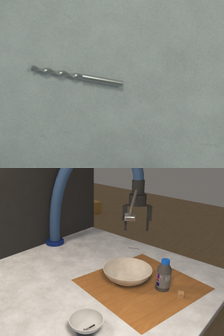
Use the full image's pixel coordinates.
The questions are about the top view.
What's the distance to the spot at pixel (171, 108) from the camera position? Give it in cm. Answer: roughly 18.4 centimeters
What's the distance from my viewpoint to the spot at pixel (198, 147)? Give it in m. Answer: roughly 0.193 meters
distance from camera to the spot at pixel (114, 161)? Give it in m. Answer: roughly 0.200 meters
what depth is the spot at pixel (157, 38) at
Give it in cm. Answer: roughly 16.8 centimeters
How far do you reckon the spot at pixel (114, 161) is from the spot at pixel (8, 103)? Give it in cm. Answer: roughly 8.1 centimeters
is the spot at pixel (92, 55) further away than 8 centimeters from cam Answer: yep
